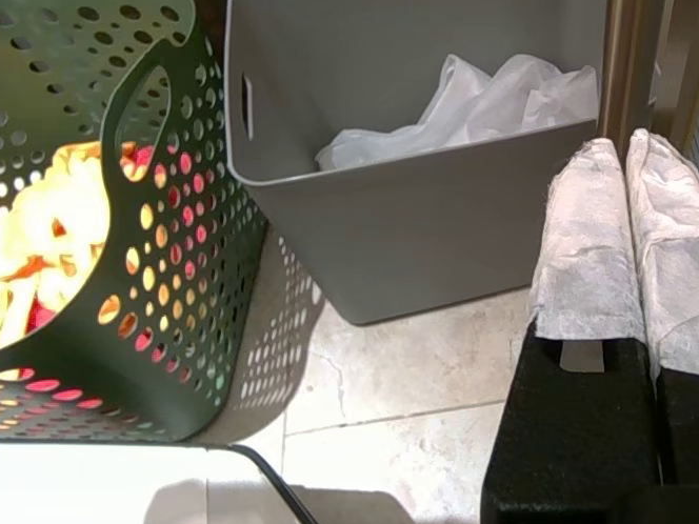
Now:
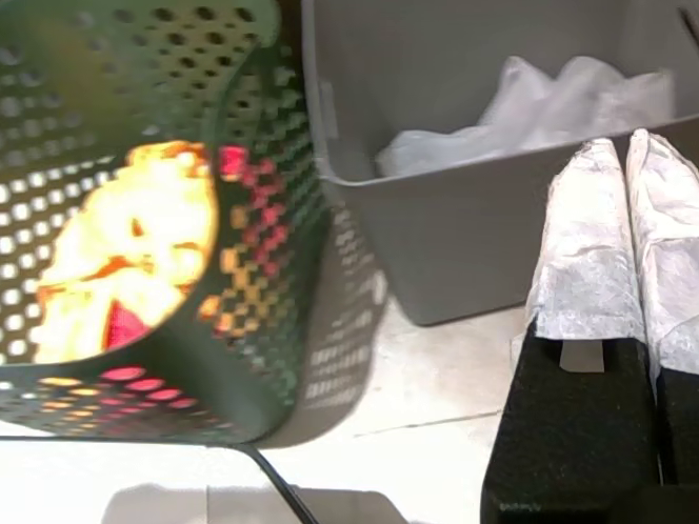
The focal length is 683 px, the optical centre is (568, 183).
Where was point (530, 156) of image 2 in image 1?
[449, 153]
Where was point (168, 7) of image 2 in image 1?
[93, 6]
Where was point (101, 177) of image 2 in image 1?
[33, 177]
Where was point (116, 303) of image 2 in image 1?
[36, 303]
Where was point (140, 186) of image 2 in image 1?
[62, 186]
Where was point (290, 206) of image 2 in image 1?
[212, 206]
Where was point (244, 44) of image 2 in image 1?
[172, 43]
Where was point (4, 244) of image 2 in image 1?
out of view
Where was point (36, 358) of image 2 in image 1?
out of view
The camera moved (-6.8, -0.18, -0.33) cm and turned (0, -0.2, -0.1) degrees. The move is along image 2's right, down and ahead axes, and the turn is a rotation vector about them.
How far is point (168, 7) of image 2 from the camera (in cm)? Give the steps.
Same point in image 1: (93, 6)
Lens distortion: too large to triangulate
Estimated depth ≈ 66.1 cm
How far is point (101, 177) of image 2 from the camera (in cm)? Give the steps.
Same point in image 1: (33, 177)
Lens distortion: too large to triangulate
Estimated depth ≈ 73.8 cm
